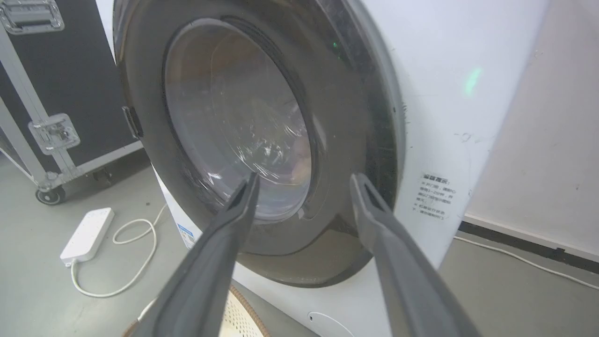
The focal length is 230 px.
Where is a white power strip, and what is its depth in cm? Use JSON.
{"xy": [80, 251], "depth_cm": 71.7}
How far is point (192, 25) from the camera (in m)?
0.28
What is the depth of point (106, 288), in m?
0.64
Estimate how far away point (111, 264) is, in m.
0.71
